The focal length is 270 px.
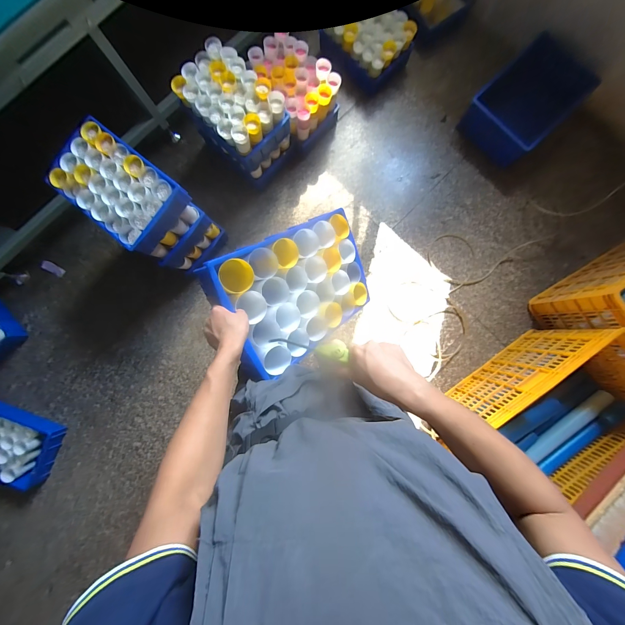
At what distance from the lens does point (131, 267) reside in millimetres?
1317

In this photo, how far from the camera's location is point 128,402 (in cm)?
128.3

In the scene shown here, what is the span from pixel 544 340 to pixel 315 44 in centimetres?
168.5

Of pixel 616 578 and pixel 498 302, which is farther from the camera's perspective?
pixel 498 302

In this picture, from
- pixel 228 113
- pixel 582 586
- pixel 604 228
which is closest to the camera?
pixel 582 586

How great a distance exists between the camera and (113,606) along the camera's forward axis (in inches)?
7.11

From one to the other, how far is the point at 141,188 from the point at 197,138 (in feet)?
2.089

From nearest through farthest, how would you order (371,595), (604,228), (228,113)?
(371,595), (228,113), (604,228)

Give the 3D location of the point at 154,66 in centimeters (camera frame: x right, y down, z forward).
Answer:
(-59.6, -92.5, 101.1)

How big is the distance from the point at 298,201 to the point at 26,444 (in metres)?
1.639

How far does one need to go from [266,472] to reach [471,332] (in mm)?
1312

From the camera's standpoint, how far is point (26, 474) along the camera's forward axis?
1148 millimetres

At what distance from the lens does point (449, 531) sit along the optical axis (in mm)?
192

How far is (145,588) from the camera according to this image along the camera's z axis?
186 millimetres

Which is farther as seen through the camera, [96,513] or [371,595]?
[96,513]

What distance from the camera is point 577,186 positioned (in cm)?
117.2

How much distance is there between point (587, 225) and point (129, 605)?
181.0 centimetres

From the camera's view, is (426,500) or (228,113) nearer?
(426,500)

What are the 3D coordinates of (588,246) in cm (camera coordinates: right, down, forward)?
(125.8, -29.9, 122.3)

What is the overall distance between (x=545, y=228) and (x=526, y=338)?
20.65 inches

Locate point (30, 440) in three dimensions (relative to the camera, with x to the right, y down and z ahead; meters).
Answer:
(-1.248, 0.566, 1.189)

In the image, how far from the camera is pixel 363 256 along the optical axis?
1.289m

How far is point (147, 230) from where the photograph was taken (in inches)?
35.44
